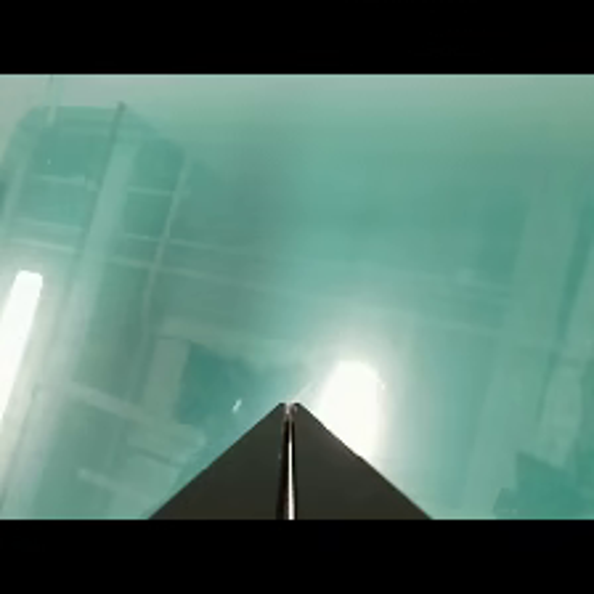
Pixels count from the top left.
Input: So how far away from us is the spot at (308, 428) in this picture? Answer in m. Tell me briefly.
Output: It's roughly 0.146 m from the lens.
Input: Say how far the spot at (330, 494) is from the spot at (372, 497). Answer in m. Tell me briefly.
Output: About 0.008 m, straight-line.
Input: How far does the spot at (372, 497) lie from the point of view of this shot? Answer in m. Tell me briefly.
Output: Its depth is about 0.110 m.
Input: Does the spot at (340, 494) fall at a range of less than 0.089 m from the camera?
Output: No.
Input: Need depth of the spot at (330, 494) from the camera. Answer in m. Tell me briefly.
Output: I'd say 0.111 m.
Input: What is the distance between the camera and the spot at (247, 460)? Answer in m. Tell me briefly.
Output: Close to 0.128 m.
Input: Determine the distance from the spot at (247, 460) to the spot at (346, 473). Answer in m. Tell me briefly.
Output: About 0.021 m, straight-line.
